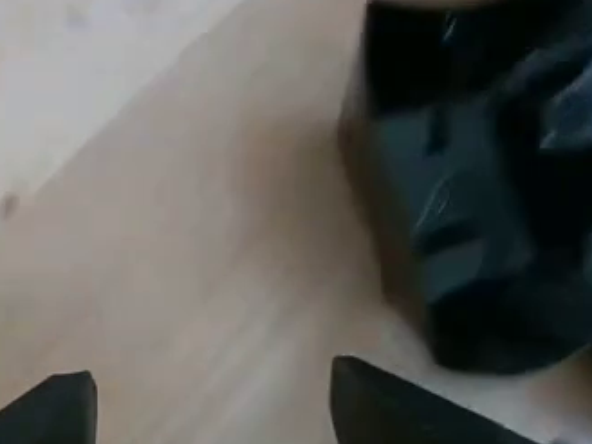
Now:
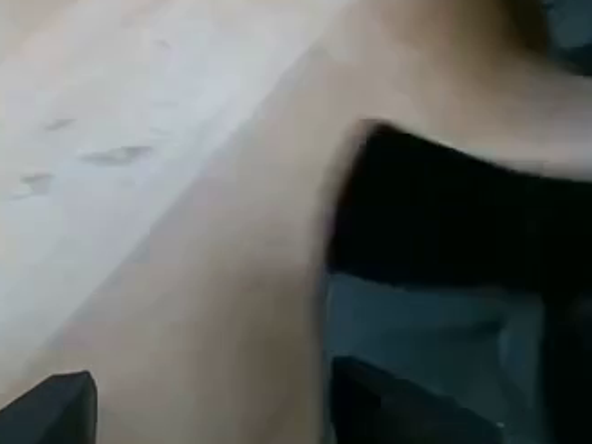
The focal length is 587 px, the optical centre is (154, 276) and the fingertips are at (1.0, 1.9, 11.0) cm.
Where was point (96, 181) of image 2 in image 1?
[127, 23]
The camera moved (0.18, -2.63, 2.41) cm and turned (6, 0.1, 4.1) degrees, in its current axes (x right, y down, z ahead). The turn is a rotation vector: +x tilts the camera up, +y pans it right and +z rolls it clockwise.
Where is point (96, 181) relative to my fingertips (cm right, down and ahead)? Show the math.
Same point in image 1: (127, 23)
Lens distortion: small
Without the rotation = (127, 23) rotated by (-6, -0.1, -4.1) degrees = (112, 95)
Disparity in y = 95 - 181 = -86 px
Pixels from centre = 95 - 276 = -181 px
Depth = (focal length * move down - pixels from centre * move ahead) / disparity = (587 * (-2.63) - (-181) * 2.41) / (-86) = (-1543.81 - (-436.21)) / (-86) = -1107.6 / (-86) = 12.9 cm
Right of the camera = (x - centre x) * depth / focal length = (96 - 154) * 12.9 / 587 = -1.3 cm
Down from the camera = (y - centre y) * depth / focal length = (181 - 276) * 12.9 / 587 = -2.1 cm
Offset = (right, down, depth) - fingertips = (-1.3, -2.1, 12.9) - (1.0, 1.9, 11.0) = (-2.3, -4.0, 1.9) cm
Between the fingers? no
